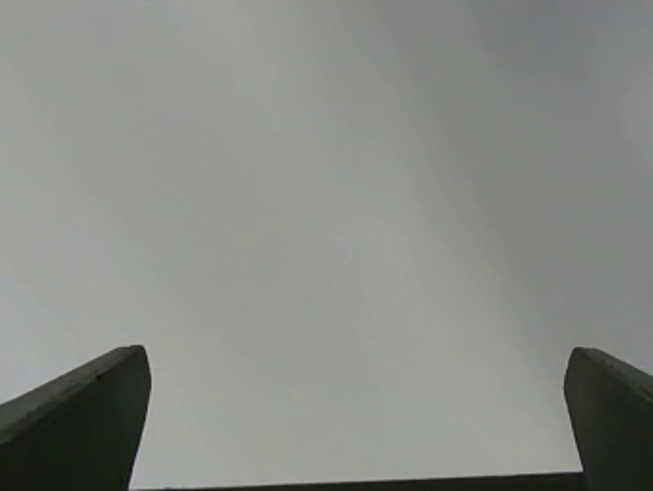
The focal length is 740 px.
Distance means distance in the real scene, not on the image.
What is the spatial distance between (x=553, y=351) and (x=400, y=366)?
0.263 ft

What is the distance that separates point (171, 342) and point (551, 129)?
0.887 feet

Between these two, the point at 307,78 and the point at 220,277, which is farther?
the point at 220,277

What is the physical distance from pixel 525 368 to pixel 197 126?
19.0 cm

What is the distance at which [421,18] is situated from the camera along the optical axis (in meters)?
0.273

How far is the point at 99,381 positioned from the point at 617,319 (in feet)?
0.751

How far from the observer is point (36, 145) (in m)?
0.417

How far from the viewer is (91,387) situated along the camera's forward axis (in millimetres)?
117

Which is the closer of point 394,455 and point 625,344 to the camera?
point 625,344

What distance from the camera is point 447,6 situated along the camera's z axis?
0.872 feet

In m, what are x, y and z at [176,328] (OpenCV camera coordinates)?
(-0.089, 0.051, 0.432)

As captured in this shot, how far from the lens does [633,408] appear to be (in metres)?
0.112

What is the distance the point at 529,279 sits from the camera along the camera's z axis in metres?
0.300

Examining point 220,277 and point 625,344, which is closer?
point 625,344

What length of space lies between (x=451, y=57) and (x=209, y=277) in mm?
186

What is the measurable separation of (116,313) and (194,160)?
0.469 feet

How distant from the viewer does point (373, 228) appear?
0.326 metres

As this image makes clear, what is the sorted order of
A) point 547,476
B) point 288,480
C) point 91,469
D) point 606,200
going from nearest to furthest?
1. point 91,469
2. point 606,200
3. point 547,476
4. point 288,480

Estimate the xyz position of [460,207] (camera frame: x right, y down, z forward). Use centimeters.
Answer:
(5.5, -1.5, 30.0)

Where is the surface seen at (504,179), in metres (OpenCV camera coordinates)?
(0.070, -0.025, 0.285)

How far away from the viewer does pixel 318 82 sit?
30.6 cm

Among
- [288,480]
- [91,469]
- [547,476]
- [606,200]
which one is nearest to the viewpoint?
[91,469]

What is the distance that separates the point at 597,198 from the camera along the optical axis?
26.9 cm
